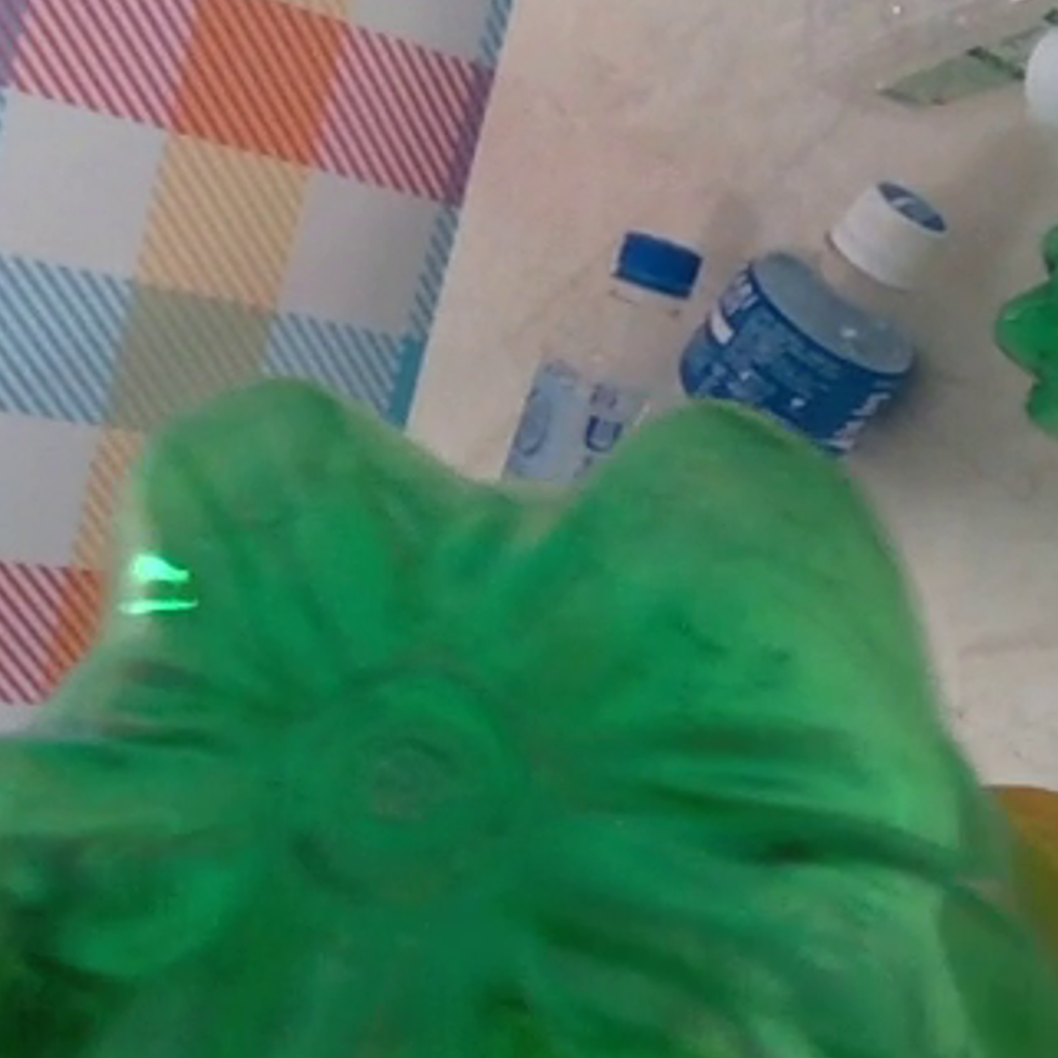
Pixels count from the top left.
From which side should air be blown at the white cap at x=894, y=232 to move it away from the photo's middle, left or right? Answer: left
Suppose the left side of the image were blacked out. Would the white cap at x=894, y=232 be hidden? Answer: no
